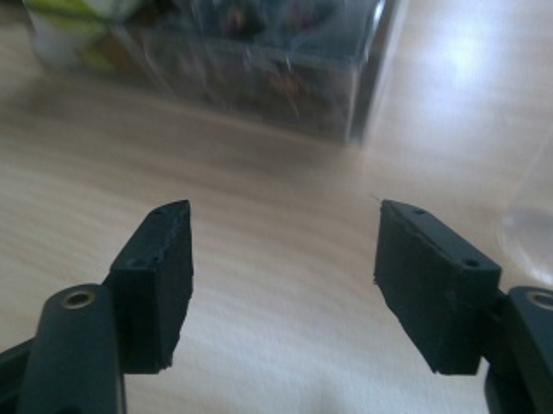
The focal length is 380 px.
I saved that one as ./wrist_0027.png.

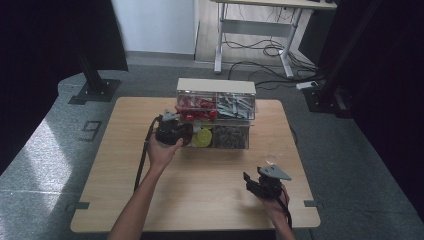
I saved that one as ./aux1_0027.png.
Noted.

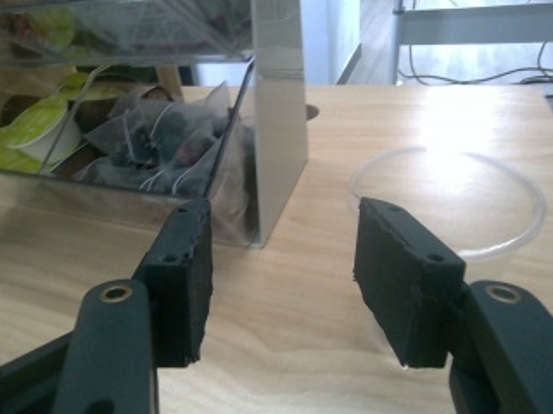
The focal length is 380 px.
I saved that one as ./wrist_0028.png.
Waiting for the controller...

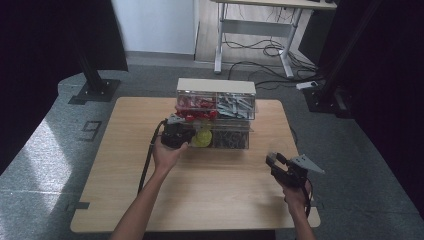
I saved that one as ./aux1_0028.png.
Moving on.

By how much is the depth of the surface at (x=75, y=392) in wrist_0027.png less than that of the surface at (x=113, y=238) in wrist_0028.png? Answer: 0.250 m
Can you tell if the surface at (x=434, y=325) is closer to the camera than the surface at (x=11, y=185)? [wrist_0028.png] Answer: yes
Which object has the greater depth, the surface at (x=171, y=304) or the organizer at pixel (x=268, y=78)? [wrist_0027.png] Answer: the organizer at pixel (x=268, y=78)
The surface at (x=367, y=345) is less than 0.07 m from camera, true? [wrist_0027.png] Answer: no
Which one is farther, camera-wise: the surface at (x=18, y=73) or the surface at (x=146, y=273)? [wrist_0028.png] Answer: the surface at (x=18, y=73)
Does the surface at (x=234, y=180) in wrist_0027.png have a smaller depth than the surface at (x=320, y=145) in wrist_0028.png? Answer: yes
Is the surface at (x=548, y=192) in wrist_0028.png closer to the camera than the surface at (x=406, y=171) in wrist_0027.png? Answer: no
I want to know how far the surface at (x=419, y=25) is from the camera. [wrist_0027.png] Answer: approx. 0.351 m
